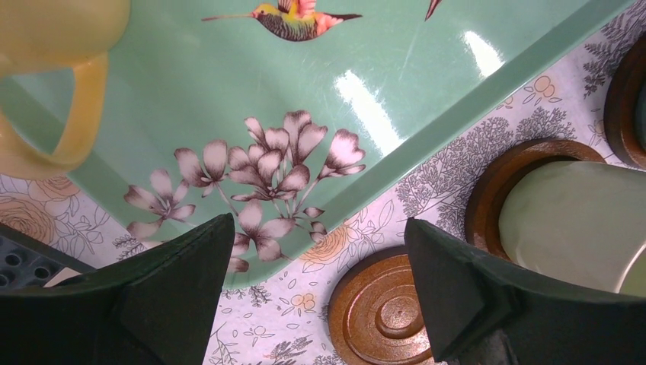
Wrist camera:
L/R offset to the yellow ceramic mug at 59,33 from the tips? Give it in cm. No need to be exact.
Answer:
Left: 9 centimeters.
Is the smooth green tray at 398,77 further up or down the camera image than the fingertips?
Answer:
Up.
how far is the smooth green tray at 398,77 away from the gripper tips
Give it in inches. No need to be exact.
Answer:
4 inches.
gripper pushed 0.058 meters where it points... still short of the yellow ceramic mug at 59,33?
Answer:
No.
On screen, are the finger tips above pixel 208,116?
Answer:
No.
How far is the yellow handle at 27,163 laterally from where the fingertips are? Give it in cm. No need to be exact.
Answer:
Left: 9 centimeters.
